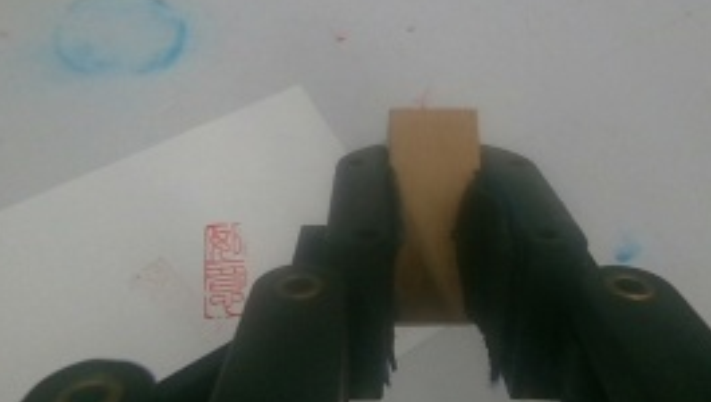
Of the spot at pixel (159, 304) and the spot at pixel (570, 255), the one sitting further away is the spot at pixel (159, 304).
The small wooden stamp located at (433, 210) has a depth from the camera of 106 millimeters.
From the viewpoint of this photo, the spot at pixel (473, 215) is 97 millimeters away.
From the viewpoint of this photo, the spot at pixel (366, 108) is 225 millimeters away.
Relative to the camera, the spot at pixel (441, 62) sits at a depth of 238 millimeters.
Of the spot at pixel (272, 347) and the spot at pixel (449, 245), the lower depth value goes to the spot at pixel (272, 347).
